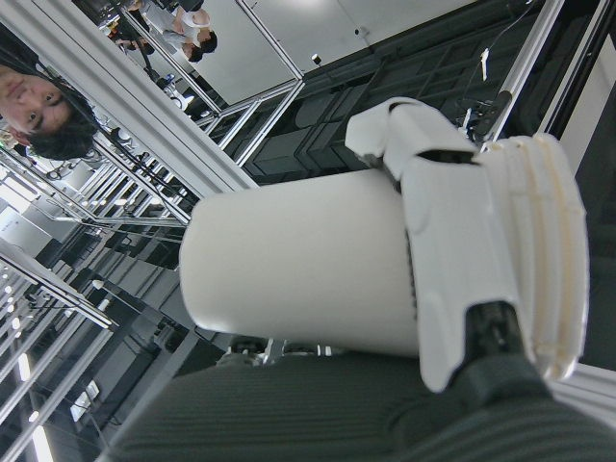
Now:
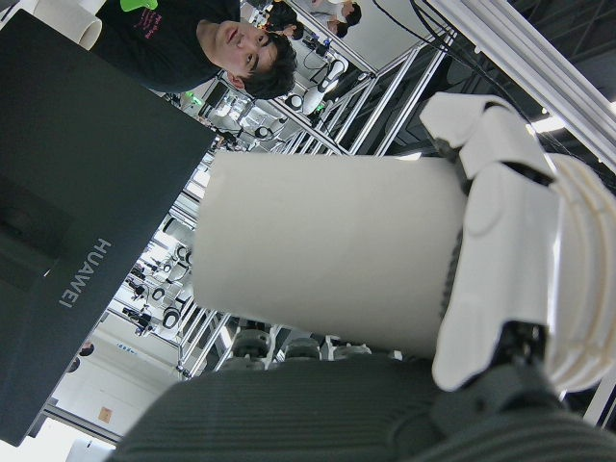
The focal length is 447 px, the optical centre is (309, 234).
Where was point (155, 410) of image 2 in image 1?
on the gripper
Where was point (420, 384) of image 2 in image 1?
on the gripper
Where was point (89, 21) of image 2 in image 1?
out of view
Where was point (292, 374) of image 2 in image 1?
on the gripper
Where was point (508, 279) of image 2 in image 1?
moved
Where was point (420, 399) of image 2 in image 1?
on the gripper
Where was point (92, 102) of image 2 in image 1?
out of view
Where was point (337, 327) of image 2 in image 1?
moved
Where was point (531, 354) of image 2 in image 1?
on the gripper
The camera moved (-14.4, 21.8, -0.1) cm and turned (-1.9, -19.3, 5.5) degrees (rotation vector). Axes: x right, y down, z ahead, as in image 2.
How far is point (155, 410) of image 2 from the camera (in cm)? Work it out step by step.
Same point in image 1: it moves with the camera, so can't triangulate
Estimated depth ≈ 9.3 cm
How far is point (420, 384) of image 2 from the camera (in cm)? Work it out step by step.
Same point in image 1: it moves with the camera, so can't triangulate
Estimated depth ≈ 9.5 cm
